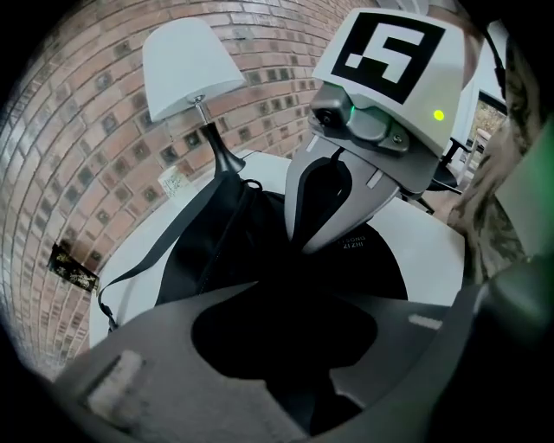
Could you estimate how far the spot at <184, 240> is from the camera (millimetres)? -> About 96 mm from the camera.
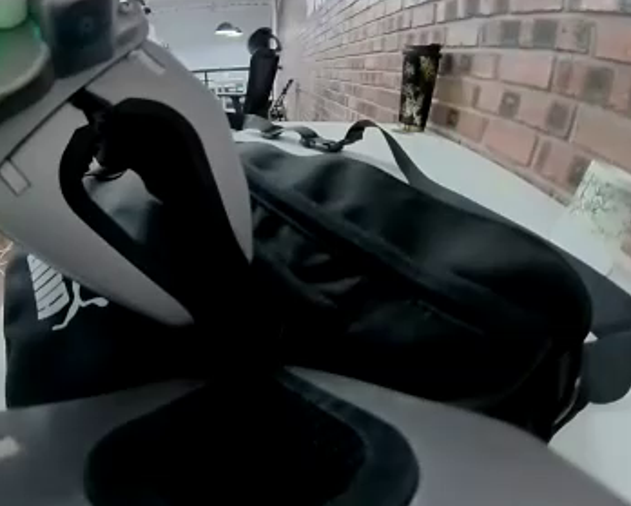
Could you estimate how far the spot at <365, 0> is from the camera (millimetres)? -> About 849 mm from the camera.
